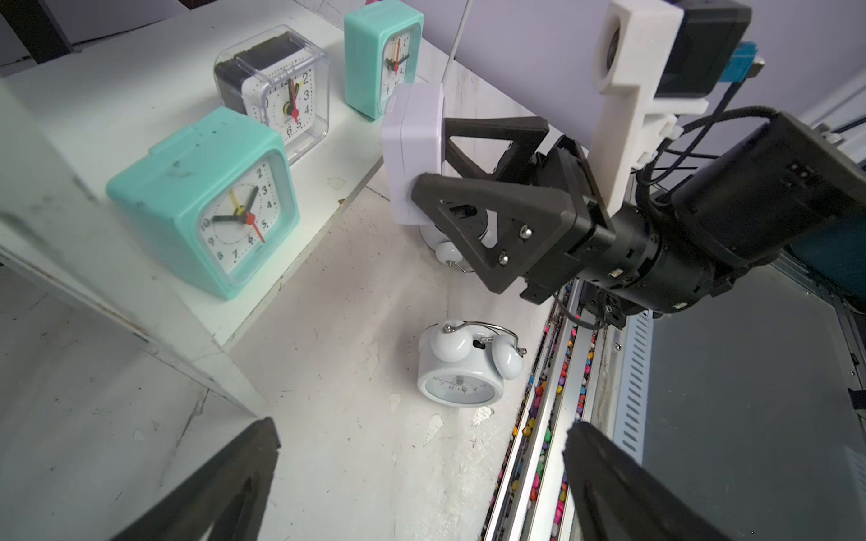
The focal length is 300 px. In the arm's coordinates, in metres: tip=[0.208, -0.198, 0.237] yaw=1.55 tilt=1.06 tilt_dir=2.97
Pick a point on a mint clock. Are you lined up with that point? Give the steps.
Mint clock: pixel (205, 199)
Spot straight below the gripper: (363, 463)
Offset right in the picture: about -0.085 m
Offset up in the picture: about 0.071 m
Picture right, in the arm's axes = (cos(yaw), sin(yaw)) = (cos(1.55), sin(1.55)) = (0.021, 1.000)
Picture up, in the arm's axes = (-sin(yaw), cos(yaw)) = (-1.000, 0.021)
Move = offset right * picture right + offset up * picture up = -0.085 * (0.021, 1.000) + 0.071 * (-1.000, 0.021) = (-0.073, -0.084) m
Goal = tip + move = (0.208, -0.198) + (-0.073, -0.084) = (0.135, -0.282) m
Length of the move = sqrt((-0.073)^2 + (-0.084)^2) = 0.111 m
Lined up (within 0.02 m)? 0.111 >= 0.02, so no
